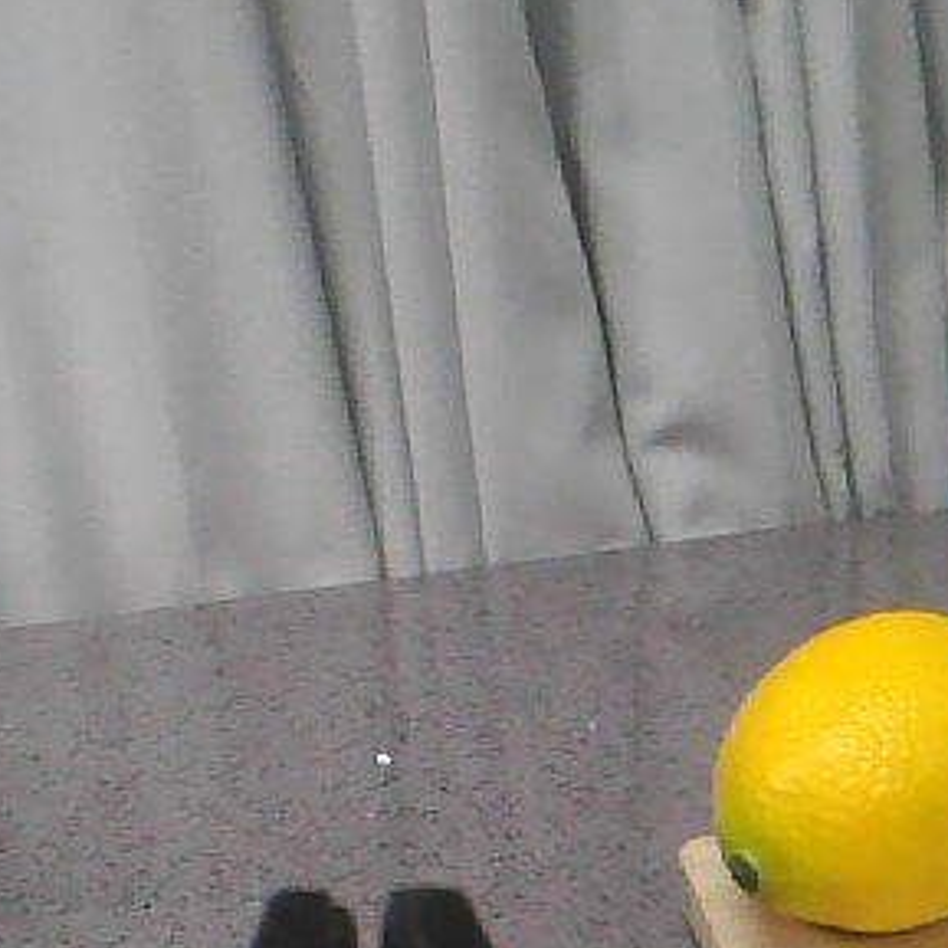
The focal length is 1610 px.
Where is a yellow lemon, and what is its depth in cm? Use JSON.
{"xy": [887, 775], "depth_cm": 34.3}
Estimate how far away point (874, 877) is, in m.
0.34
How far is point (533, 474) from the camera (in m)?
0.72
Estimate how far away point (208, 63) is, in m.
0.67
